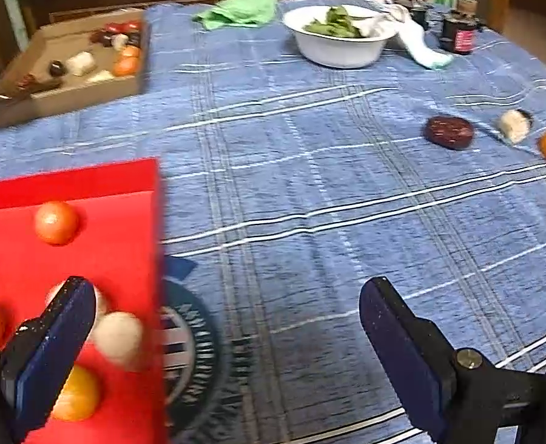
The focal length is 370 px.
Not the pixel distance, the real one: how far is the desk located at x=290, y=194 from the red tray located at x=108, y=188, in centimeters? 14.9cm or so.
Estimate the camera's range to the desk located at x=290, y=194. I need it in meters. It's 0.295m away.
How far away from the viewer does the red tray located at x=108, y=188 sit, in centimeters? Somewhere near 28.5cm.
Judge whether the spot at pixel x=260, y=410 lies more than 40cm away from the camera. no
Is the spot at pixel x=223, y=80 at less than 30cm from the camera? no
